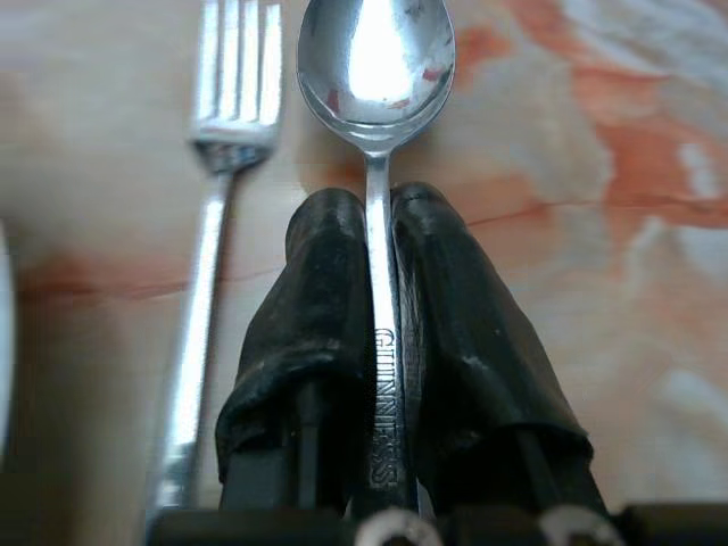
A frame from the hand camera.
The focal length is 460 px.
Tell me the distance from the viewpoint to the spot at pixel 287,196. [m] The distance between the lens and the spot at pixel 287,196 is 0.117 metres.
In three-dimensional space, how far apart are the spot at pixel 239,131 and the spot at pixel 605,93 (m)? In the real scene, the spot at pixel 239,131 and the spot at pixel 605,93 are separated by 0.126 metres, point to point.
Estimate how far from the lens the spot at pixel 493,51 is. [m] Looking through the camera, the spot at pixel 493,51 is about 0.164 metres away.
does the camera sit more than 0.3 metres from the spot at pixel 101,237 No
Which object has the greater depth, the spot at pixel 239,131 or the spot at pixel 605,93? Between the spot at pixel 239,131 and the spot at pixel 605,93, the greater distance from the camera belongs to the spot at pixel 605,93.
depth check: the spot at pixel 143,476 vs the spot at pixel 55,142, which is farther As for the spot at pixel 143,476 and the spot at pixel 55,142, the farther away is the spot at pixel 55,142.
